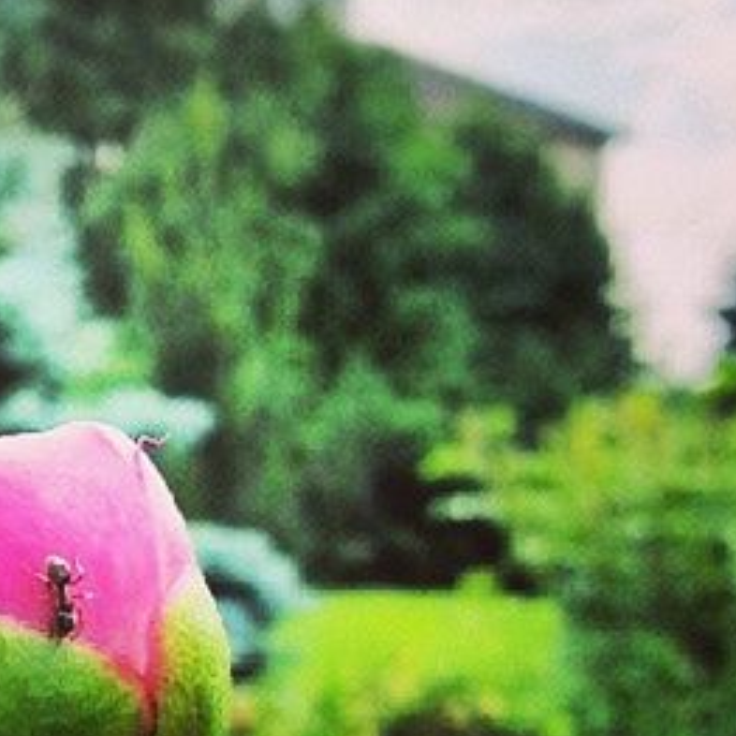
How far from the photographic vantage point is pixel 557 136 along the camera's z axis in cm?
2614

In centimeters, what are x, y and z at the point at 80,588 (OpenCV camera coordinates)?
(-3, 2, 24)

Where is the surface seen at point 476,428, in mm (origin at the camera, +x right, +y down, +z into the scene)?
(300, 169, 6145)

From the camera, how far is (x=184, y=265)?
11.1 m

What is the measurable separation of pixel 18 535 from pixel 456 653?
316 inches

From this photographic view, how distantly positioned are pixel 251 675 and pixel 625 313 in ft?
43.6

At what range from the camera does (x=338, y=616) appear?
12.2 metres

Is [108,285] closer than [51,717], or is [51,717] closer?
[51,717]

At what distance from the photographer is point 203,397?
1074cm

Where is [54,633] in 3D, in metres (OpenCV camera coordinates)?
(-0.03, 0.03, 0.24)

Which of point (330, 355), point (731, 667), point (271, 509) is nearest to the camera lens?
point (731, 667)

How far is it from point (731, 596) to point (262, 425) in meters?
5.60

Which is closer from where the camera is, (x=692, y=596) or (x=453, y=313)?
(x=692, y=596)

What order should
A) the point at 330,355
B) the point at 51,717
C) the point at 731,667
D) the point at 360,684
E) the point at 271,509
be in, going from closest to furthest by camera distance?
1. the point at 51,717
2. the point at 731,667
3. the point at 360,684
4. the point at 271,509
5. the point at 330,355

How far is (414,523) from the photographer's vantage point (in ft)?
47.8

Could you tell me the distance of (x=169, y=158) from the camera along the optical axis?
1211 cm

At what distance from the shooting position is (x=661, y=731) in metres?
5.26

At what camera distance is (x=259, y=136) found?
1330 centimetres

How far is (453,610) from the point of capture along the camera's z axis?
1096 centimetres

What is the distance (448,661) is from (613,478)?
2.19 meters

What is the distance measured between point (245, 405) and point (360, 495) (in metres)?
3.48

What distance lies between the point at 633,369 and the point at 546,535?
44.7ft
